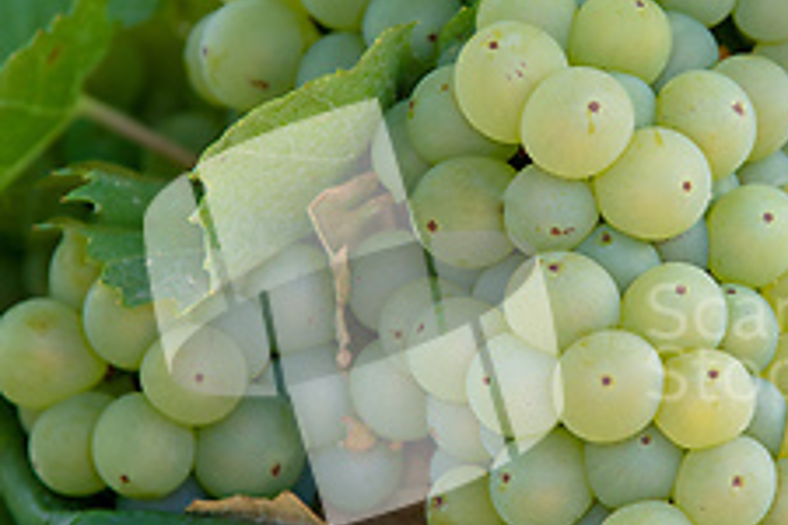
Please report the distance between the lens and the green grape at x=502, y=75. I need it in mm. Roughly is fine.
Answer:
308
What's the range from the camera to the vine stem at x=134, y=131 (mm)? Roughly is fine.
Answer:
371
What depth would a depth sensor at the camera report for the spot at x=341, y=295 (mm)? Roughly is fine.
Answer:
324
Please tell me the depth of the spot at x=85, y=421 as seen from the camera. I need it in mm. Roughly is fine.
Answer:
334
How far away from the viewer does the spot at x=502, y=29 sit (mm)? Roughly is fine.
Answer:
311
